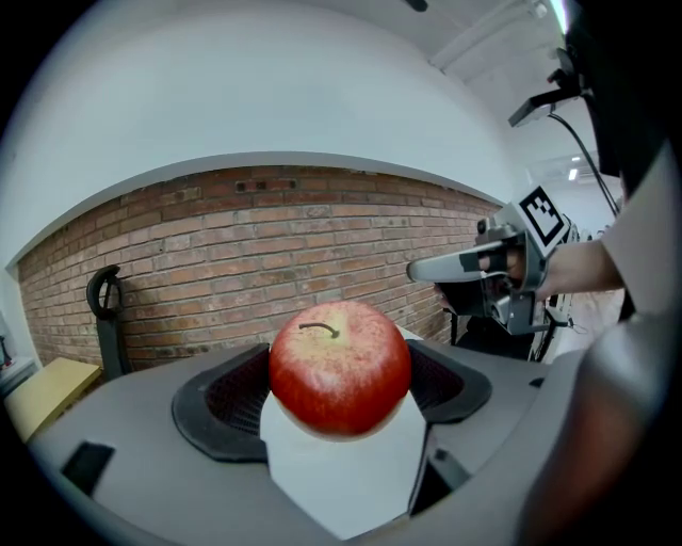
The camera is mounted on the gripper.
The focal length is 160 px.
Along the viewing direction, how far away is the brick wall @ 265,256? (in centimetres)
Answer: 53.8 cm
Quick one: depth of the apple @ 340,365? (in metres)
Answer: 0.057 m
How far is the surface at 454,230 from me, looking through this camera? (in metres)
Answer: 0.956 m
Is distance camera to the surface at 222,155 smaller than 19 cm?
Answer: No
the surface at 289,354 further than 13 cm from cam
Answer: No
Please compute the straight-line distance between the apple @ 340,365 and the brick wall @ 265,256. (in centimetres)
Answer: 55.5 cm
